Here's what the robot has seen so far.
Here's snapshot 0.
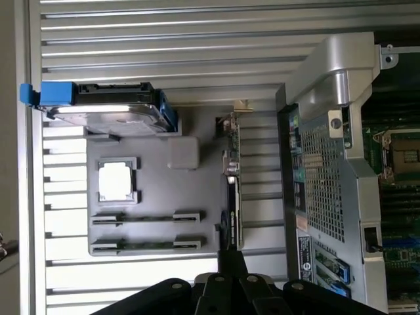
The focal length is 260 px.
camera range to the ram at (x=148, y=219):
36 cm.
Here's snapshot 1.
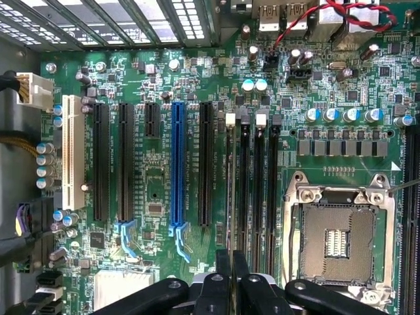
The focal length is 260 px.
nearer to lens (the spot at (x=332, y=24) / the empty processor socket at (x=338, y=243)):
The spot at (x=332, y=24).
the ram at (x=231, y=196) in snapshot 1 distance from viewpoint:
19 cm.
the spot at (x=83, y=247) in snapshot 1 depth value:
21 cm.
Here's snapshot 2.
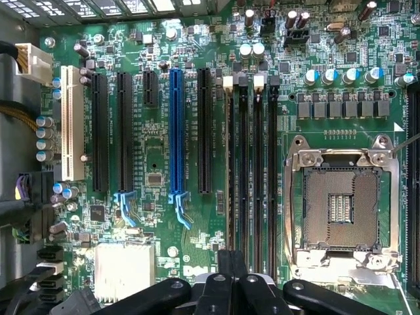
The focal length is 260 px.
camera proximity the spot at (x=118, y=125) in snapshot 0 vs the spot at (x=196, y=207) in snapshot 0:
The spot at (x=118, y=125) in snapshot 0.
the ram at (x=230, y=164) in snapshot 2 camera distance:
19 cm.
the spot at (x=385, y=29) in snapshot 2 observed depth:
18 cm.
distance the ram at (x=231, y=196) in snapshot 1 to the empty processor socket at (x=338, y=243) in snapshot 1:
8 cm.
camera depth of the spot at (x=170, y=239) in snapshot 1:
20 cm.
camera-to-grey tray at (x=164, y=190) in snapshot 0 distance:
36 cm.
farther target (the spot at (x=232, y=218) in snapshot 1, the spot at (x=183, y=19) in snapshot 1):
The spot at (x=232, y=218) in snapshot 1.
